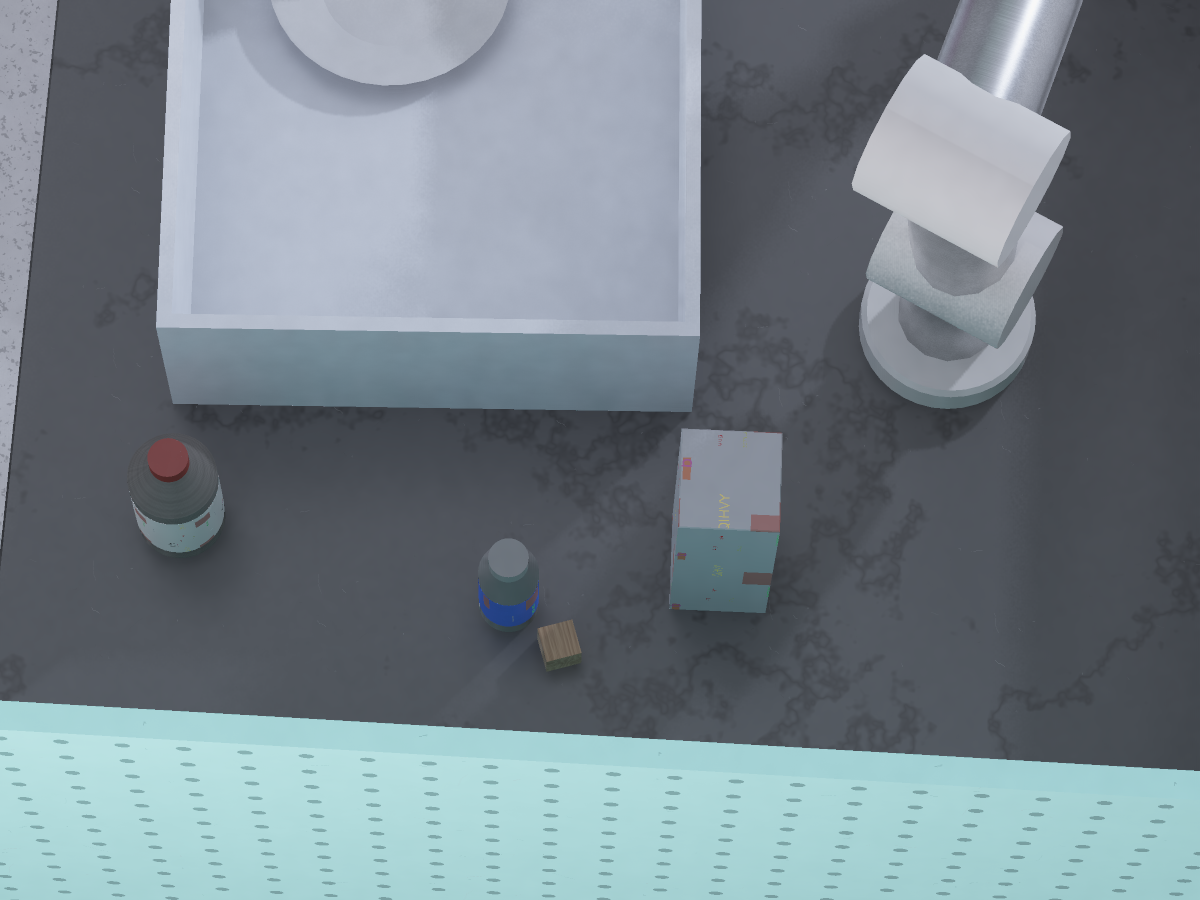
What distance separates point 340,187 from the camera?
11.514 feet

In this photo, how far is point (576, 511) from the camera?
343.0cm

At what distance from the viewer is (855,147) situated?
3.531 m

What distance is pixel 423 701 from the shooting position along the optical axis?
3.380 m

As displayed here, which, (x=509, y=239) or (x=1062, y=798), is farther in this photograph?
(x=509, y=239)

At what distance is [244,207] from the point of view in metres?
3.503

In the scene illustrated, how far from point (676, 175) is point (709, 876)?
58.4 centimetres

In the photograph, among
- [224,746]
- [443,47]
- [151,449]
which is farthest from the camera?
[443,47]

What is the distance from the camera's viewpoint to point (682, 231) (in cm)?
340.1

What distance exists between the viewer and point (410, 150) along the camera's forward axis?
11.550 feet

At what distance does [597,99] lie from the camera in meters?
3.537

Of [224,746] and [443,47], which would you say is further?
[443,47]

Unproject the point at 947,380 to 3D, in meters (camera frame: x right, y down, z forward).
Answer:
(0.266, -0.053, 3.432)

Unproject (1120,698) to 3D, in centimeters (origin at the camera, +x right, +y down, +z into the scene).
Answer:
(39.4, 18.8, 339.0)

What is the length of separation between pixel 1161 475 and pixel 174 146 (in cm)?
79.6

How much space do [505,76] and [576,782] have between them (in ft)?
2.405

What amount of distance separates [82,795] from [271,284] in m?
0.516
